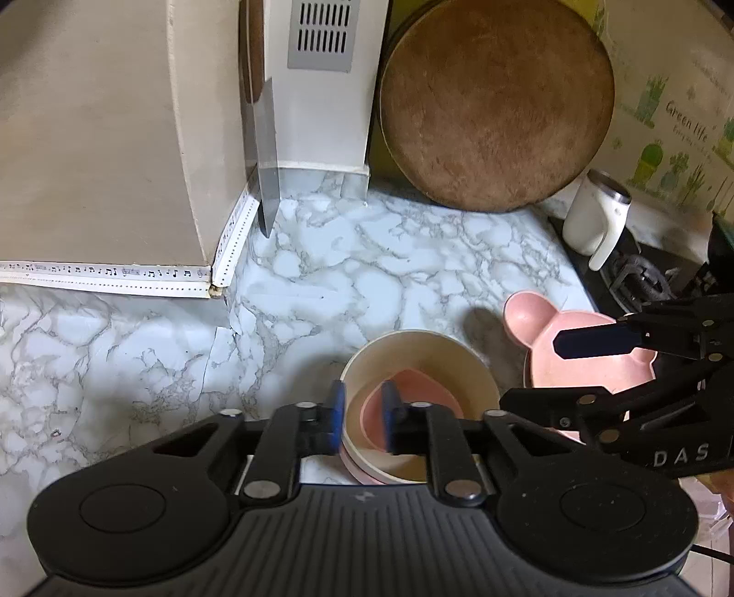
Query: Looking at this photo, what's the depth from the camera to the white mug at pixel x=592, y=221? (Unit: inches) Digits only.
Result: 17.6
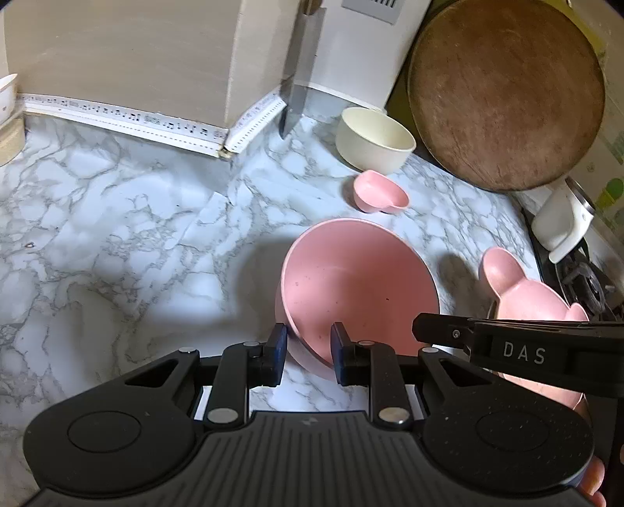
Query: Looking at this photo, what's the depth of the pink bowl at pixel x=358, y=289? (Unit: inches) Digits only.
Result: 8.9
